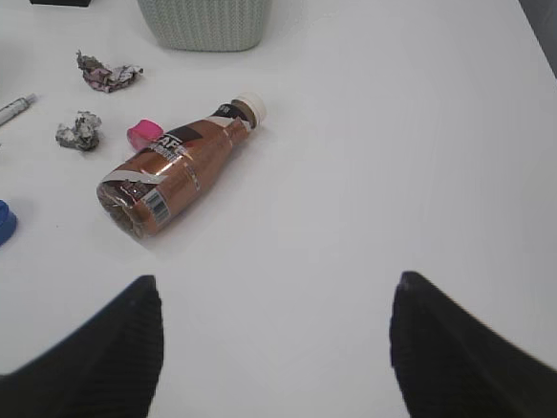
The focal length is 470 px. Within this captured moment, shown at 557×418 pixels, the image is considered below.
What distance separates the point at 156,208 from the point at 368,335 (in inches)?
7.22

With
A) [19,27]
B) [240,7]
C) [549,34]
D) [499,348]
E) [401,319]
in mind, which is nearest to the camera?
[499,348]

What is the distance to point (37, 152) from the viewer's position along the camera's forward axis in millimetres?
439

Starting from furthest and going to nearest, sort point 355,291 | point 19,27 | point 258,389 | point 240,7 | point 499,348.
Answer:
point 19,27
point 240,7
point 355,291
point 258,389
point 499,348

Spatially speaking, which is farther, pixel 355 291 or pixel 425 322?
pixel 355 291

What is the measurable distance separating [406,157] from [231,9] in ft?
0.757

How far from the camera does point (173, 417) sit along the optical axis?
0.313 meters

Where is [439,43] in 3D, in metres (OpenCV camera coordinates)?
(0.190, -0.196, 0.550)

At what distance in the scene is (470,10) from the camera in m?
0.592

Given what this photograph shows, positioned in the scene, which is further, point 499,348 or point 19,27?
point 19,27

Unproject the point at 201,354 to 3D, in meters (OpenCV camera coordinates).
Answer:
(-0.054, 0.102, 0.336)

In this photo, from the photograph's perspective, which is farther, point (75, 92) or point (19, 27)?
point (19, 27)

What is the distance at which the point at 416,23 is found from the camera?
1.878ft

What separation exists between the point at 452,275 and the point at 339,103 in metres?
0.211

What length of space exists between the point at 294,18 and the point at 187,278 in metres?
0.365

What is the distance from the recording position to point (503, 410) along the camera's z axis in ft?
0.223

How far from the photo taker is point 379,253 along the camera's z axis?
1.267ft

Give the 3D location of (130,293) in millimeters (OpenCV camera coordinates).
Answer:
(-33, 19, 106)

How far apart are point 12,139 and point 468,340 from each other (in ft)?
1.541

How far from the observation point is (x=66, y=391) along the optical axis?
2.83 inches

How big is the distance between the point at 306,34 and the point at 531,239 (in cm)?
33.4

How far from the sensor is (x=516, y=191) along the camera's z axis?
42.5cm

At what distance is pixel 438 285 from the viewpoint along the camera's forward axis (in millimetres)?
371
